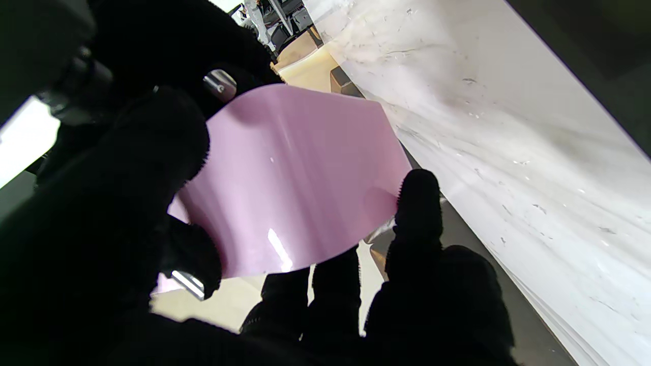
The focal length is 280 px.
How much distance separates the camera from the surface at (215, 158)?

About 0.108 m

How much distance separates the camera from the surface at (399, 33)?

About 0.279 m

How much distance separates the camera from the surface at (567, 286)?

About 0.266 m

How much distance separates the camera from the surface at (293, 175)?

About 0.104 m

